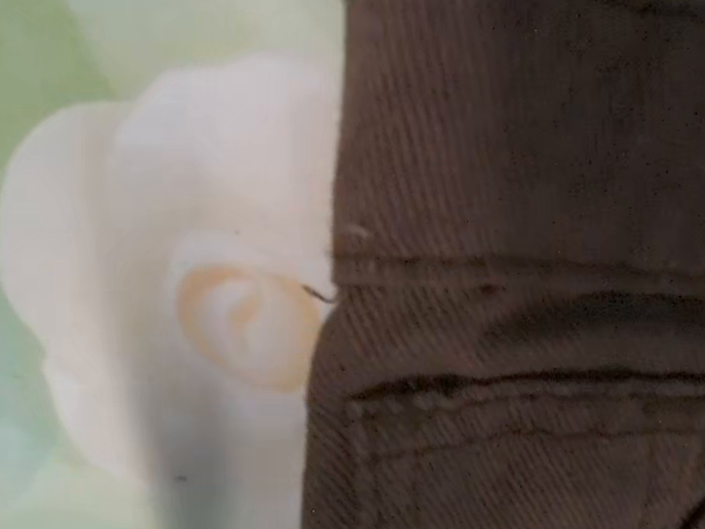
Input: I'd like to know the distance between the surface at x=699, y=69 and the surface at x=9, y=166. Use cm.
Output: Roughly 9.4 cm in a straight line.
Input: How far would I have to move to get from the surface at x=30, y=104 to the surface at x=311, y=17 in a straight line (cm)?
Output: Estimated: 3.7 cm.
Input: Estimate the camera's range to the surface at x=44, y=130. Use cm.
Output: Maybe 9.8 cm.
